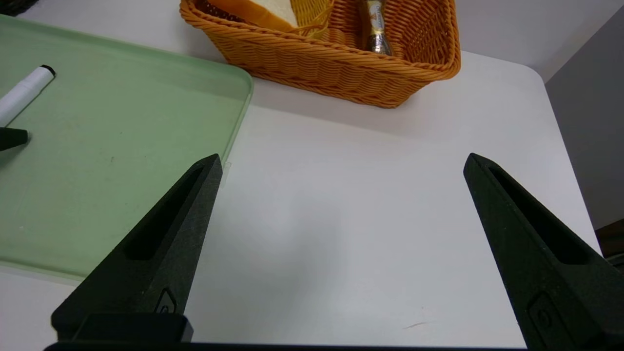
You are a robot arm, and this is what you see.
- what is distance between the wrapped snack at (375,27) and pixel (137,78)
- 11.4 in.
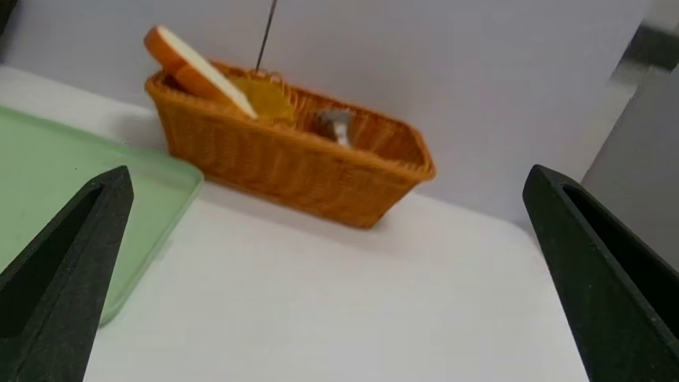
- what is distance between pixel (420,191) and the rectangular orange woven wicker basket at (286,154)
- 10.5 in.
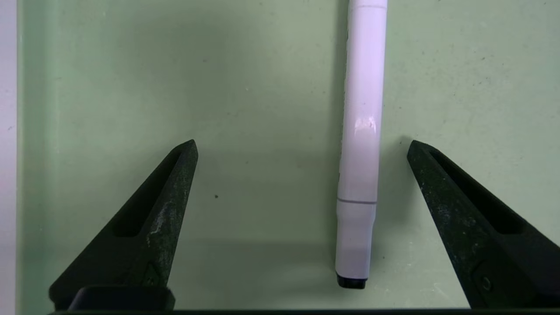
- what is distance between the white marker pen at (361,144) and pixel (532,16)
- 4.1 in.
